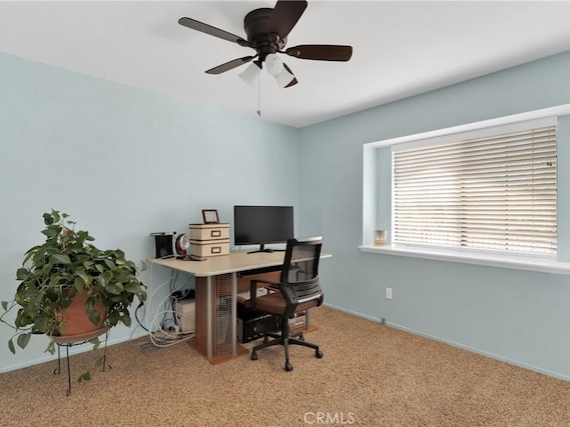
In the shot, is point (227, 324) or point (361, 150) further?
point (361, 150)

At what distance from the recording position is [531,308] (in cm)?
246

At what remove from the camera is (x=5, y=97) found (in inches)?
91.5

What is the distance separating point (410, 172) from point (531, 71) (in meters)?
1.37

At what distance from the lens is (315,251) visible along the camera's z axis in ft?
8.66

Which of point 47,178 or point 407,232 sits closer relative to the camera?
point 47,178

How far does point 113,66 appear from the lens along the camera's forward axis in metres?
2.51

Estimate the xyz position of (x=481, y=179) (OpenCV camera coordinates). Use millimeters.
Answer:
(1871, -325, 2937)

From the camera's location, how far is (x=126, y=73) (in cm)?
263

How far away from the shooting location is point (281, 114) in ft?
12.4

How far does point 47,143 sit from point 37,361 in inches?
69.9

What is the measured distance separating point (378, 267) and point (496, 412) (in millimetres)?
1713

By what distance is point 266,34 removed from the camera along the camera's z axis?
1773mm

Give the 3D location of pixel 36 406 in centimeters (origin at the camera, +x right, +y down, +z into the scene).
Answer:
(-158, 123, 193)

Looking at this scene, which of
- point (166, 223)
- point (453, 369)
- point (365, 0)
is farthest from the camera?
point (166, 223)

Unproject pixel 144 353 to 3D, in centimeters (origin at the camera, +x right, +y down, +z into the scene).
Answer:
(-123, 123, 267)

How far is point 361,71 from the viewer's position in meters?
2.60

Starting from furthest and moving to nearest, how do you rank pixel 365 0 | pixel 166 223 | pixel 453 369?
pixel 166 223 → pixel 453 369 → pixel 365 0

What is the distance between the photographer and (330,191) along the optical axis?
4017mm

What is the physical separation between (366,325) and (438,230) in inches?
50.7

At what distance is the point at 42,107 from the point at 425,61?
3.10m

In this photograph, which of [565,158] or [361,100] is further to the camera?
[361,100]

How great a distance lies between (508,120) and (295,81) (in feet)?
6.31
